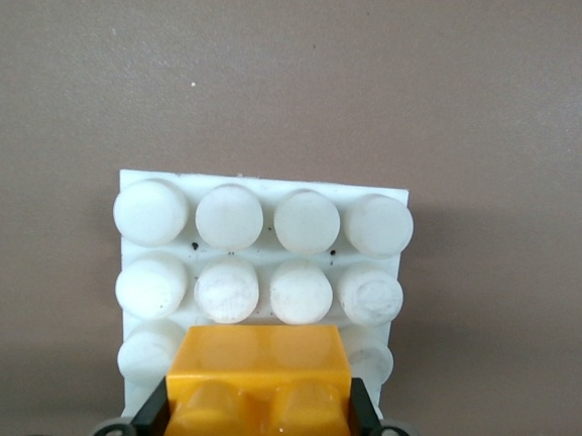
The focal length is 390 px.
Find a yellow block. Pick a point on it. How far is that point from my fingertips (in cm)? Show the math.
Where the fingertips would meet: pixel (263, 394), depth: about 16.4 cm
Yellow block: pixel (251, 388), depth: about 12.8 cm
Forward = object depth - fingertip depth = 12.8 - 16.4 = -3.6 cm
Right of the fingertips: about -0.1 cm
Down from the fingertips: about -1.6 cm
Straight-line distance = sqrt(forward^2 + right^2 + down^2) = sqrt((-3.6)^2 + (-0.1)^2 + (-1.6)^2) = 3.9 cm
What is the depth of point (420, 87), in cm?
17.5
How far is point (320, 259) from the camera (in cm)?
18.1
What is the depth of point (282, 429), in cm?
11.7
